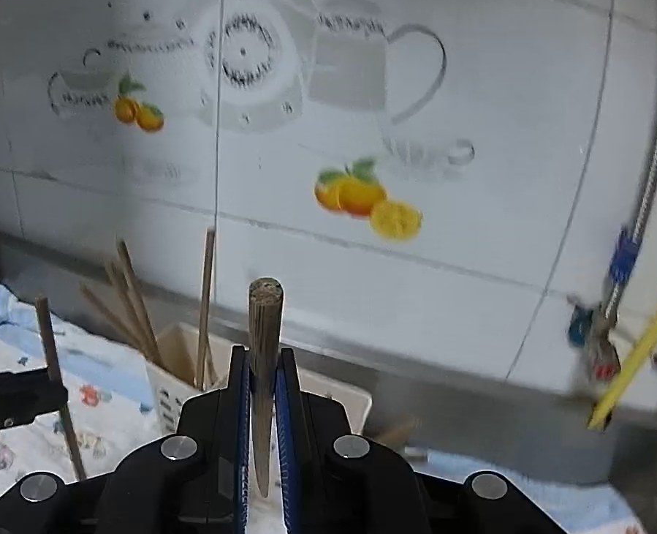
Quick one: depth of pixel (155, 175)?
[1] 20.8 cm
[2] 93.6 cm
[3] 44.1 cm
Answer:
3
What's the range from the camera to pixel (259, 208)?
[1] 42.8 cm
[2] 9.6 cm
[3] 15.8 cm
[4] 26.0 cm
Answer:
1
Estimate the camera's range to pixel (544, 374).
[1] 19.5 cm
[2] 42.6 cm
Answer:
2
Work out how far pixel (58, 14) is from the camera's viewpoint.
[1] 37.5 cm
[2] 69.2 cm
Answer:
1
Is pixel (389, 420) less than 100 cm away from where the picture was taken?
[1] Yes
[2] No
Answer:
1
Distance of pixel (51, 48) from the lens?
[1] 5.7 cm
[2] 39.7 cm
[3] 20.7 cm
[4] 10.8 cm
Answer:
2
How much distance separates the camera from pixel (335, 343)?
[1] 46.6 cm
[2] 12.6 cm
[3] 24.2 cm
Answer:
1
